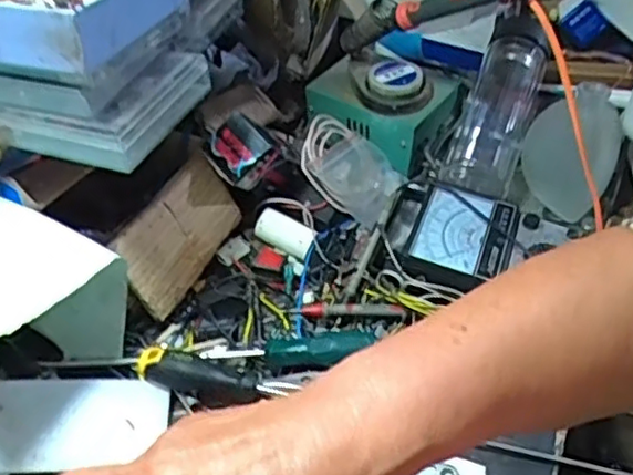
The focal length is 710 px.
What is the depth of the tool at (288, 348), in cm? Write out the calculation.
Edge pixels: (201, 358), (374, 335)
Actual span parallel to the image plane: about 14.7 cm
Apparent span = sqrt((374 - 201)^2 + (358 - 335)^2) = 175 px
Distance from the camera = focal length * actual span / apparent span = 710 * 14.7 / 175 = 59.6 cm
